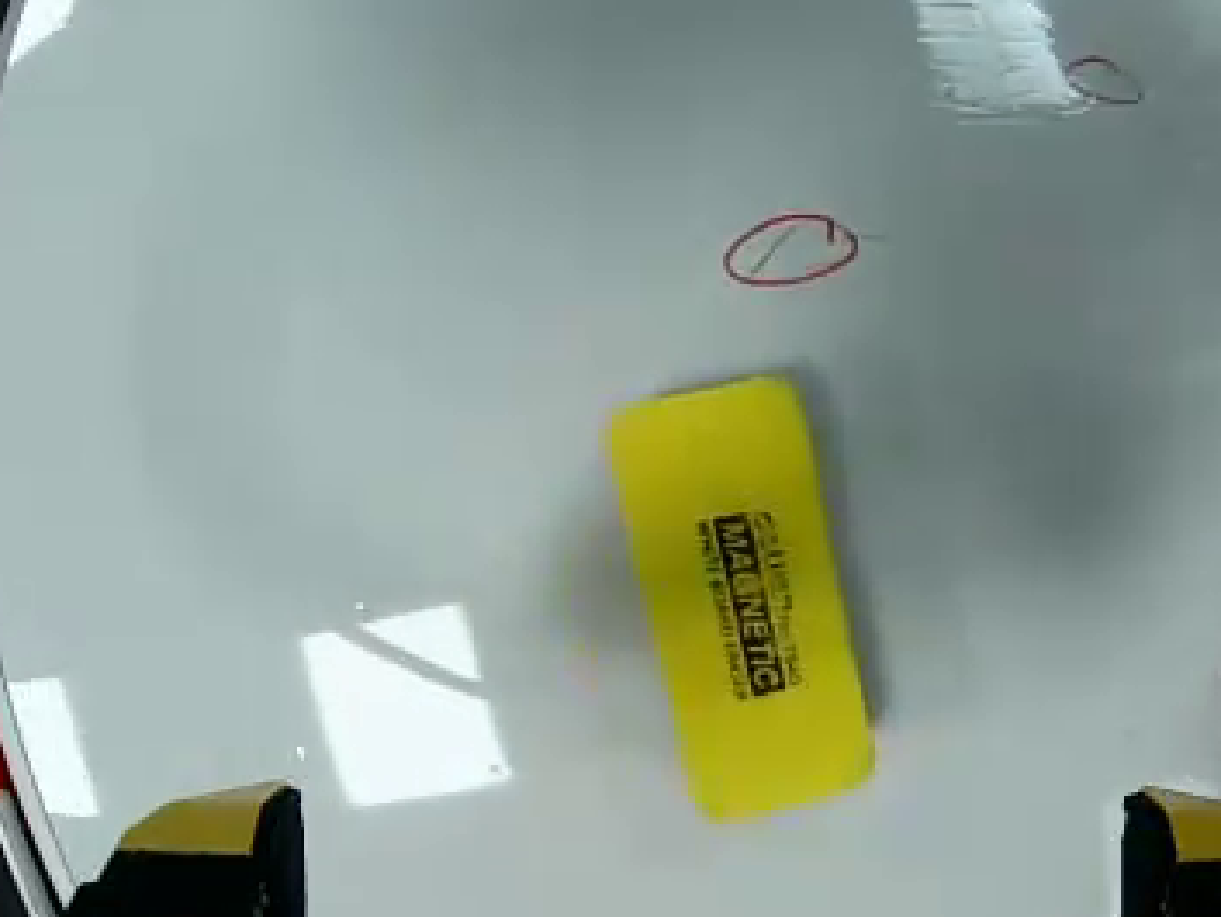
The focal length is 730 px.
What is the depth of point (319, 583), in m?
0.19
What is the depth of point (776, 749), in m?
0.17
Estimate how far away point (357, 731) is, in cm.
19.3
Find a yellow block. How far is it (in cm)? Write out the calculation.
Pixel: (714, 468)
Opposite edges: (699, 393), (786, 803)
Span in the image = √((786 − 699)² + (803 − 393)²) = 419 px
Actual span ≈ 10.6 cm
Distance = focal length × actual span ÷ span in the image = 730 × 10.6 ÷ 419 = 18.5 cm
